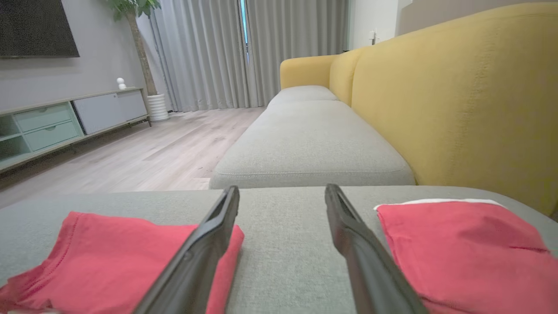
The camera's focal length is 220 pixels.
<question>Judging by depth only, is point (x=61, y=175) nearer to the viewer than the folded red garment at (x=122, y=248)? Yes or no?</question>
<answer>no</answer>
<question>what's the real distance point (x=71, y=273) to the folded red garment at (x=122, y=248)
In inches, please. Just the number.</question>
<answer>1.9</answer>
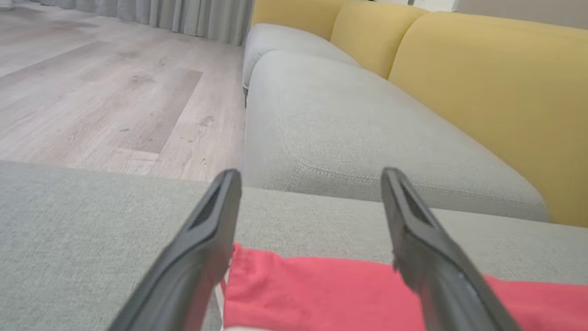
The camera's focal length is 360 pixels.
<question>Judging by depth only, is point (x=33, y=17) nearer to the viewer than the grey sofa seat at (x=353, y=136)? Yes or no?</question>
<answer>no</answer>
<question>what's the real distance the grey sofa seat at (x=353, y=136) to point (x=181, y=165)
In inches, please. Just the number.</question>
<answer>26.2</answer>
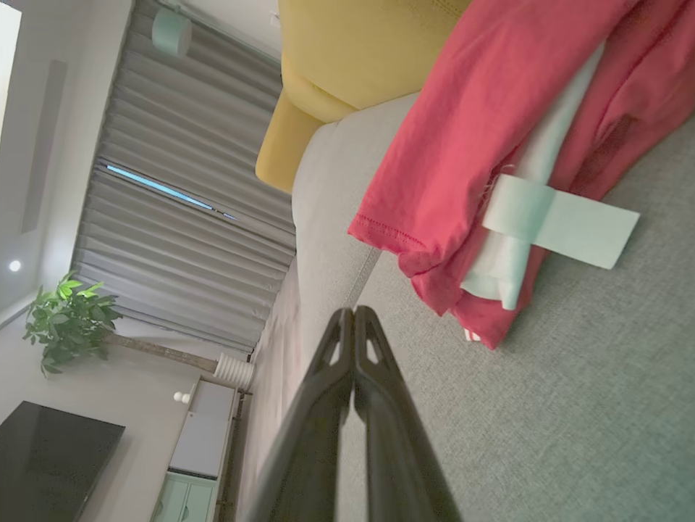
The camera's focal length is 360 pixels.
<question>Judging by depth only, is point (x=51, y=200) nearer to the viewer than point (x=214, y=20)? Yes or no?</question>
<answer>no</answer>
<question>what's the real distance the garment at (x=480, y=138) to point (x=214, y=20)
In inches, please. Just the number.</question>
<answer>134.4</answer>
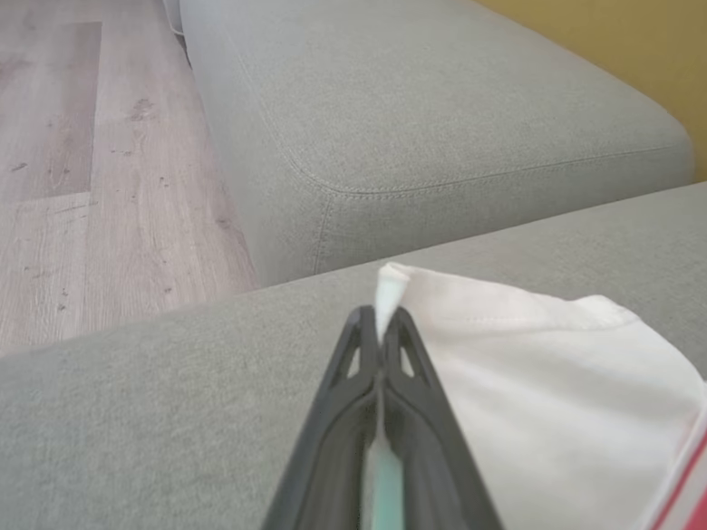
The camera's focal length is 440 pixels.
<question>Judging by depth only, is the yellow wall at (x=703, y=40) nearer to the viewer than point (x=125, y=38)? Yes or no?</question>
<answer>yes</answer>
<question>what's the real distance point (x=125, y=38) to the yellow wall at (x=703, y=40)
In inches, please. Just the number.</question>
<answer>67.5</answer>
